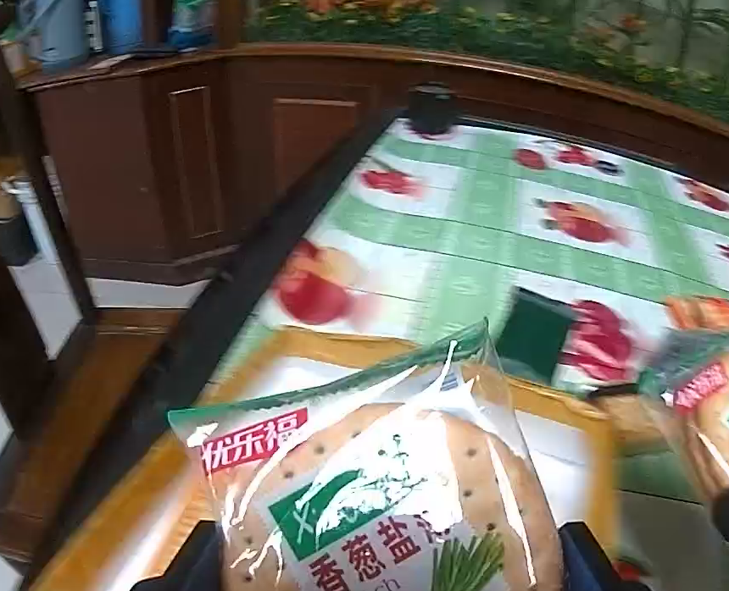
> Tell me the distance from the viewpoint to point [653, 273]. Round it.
0.41 m
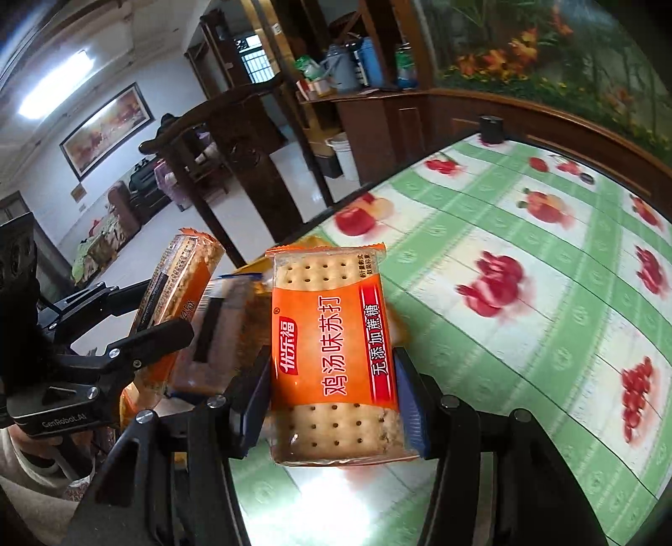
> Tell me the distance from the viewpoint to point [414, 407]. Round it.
0.08 m
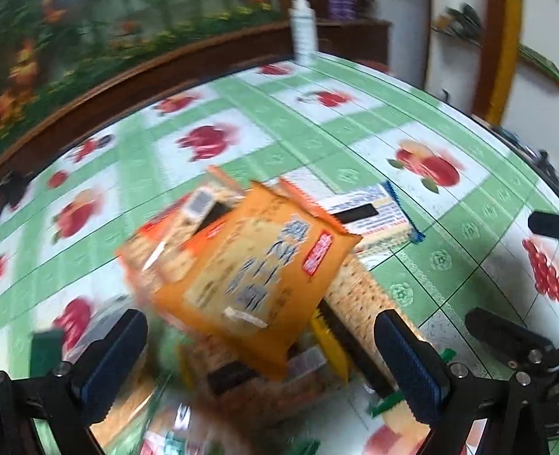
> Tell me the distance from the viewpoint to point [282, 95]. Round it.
0.40 m
